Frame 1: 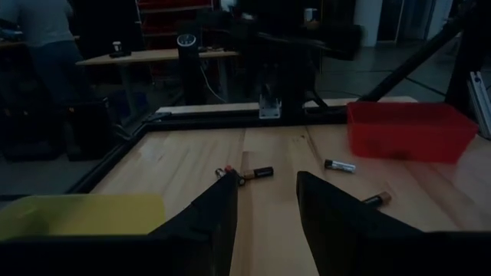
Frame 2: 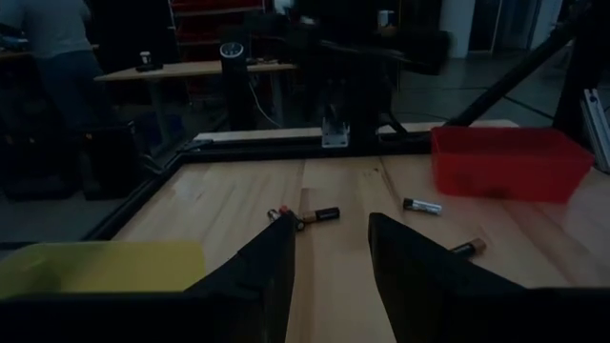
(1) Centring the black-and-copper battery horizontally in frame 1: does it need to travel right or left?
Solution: left
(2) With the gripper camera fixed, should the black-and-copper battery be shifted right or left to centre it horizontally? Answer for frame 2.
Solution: left
